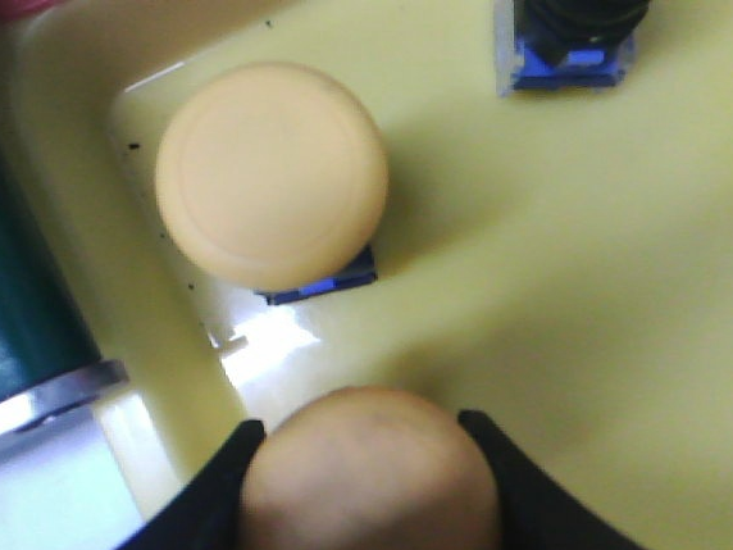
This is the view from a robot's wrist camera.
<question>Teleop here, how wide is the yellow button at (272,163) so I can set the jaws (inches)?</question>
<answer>~1.5 in.</answer>
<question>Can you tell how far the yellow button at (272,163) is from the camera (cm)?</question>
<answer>~10.2 cm.</answer>
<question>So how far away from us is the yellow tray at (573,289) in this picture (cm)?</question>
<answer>~17.5 cm.</answer>
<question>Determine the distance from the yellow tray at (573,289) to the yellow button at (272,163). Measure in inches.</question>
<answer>~4.1 in.</answer>
